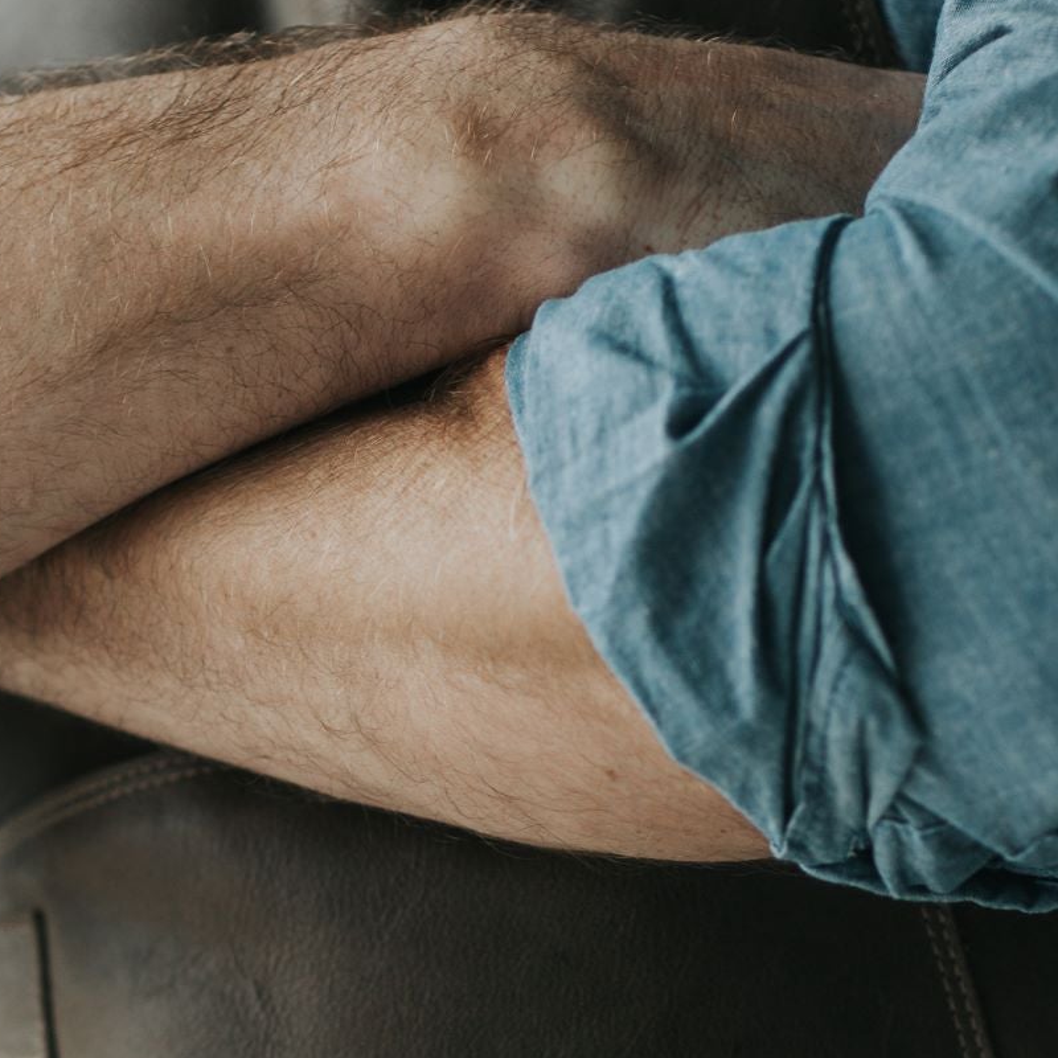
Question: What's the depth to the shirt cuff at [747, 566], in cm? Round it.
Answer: 79 cm

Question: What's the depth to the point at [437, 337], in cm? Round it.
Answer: 86 cm

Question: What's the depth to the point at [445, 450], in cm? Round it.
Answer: 85 cm

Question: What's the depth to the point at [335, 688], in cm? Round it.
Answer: 87 cm

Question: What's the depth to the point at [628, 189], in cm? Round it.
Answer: 85 cm

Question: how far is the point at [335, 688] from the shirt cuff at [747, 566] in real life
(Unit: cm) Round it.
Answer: 11 cm

